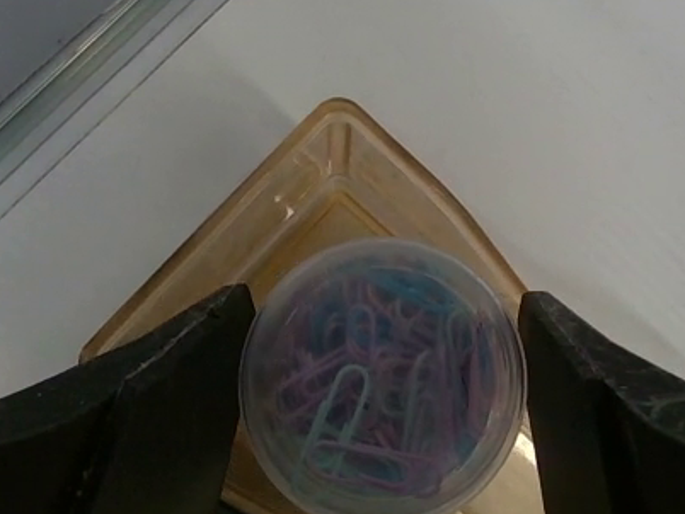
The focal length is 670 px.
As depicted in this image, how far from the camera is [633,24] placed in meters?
0.213

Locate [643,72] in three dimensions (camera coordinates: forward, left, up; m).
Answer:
(0.212, -0.100, 0.062)

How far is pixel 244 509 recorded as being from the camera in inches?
5.70

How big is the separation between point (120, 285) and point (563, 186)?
140 millimetres

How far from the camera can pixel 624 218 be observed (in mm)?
208

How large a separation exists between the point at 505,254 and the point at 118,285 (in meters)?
0.118

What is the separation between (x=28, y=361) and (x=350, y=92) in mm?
125

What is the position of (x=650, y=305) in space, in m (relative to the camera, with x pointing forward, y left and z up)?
(0.206, -0.098, -0.016)

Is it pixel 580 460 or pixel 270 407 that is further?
pixel 270 407

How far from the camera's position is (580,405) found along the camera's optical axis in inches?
3.78

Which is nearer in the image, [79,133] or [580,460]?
[580,460]

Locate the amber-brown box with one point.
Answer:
(322, 164)

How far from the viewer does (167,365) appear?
10.6 cm

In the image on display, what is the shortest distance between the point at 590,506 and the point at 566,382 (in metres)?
0.020

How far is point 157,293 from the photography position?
5.68 inches

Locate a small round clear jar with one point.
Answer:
[382,383]

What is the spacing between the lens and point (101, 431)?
0.277 ft

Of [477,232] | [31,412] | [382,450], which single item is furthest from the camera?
[477,232]

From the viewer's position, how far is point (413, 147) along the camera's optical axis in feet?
0.688
